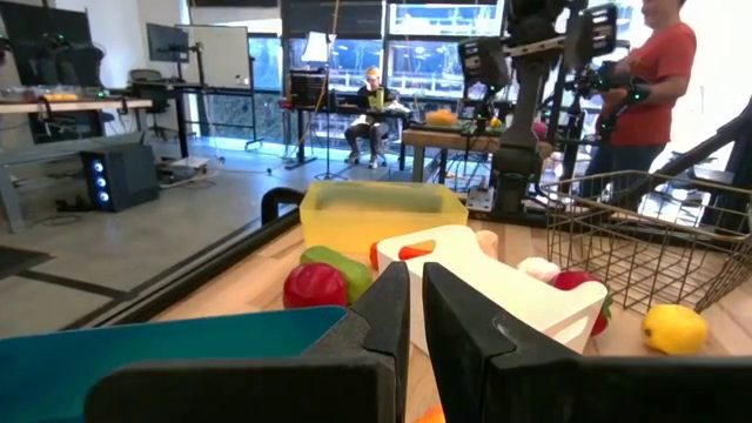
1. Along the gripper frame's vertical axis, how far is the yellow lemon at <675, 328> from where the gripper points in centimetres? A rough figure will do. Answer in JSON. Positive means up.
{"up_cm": -16}
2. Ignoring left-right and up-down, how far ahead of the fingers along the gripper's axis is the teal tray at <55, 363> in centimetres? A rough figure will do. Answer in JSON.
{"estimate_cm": 12}
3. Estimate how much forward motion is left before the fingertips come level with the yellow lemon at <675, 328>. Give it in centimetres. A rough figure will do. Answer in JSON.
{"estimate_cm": 19}
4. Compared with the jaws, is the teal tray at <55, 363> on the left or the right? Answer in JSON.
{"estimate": "left"}
